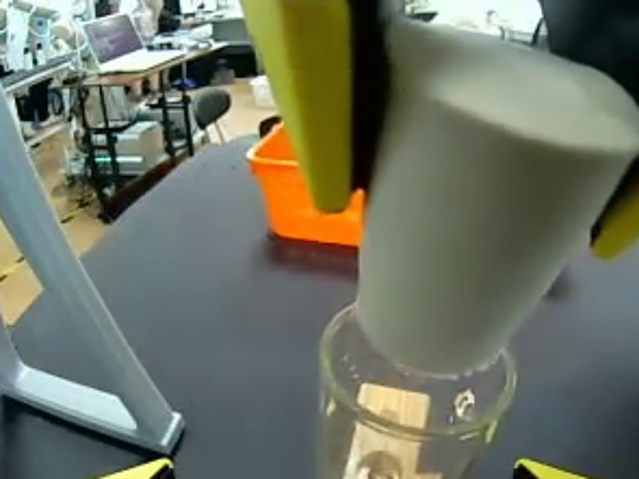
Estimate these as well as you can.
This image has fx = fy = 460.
Q: Would the spot at pixel (237, 59) be more than 800 cm from the camera in this shot?
[A] Yes [B] No
A: [B] No
Q: I'd like the distance from the camera to the spot at pixel (269, 415).
[A] 41.3 cm [B] 60.8 cm [C] 89.5 cm [D] 28.0 cm
A: [D] 28.0 cm
Q: What's the distance to the spot at pixel (9, 98) from the camera position?
[A] 226.6 cm [B] 117.0 cm
A: [A] 226.6 cm
Q: In this image, which is closer: the spot at pixel (16, 44) or the spot at pixel (232, 183)?
[A] the spot at pixel (16, 44) [B] the spot at pixel (232, 183)
A: [B] the spot at pixel (232, 183)
Q: How far away from the viewer does the spot at pixel (590, 378) sit?
[A] 19.0 cm [B] 29.3 cm
A: [B] 29.3 cm
Q: Distance of the spot at pixel (209, 152) from the lens?
[A] 67.7 cm [B] 36.1 cm [C] 10.3 cm [D] 19.3 cm
A: [A] 67.7 cm
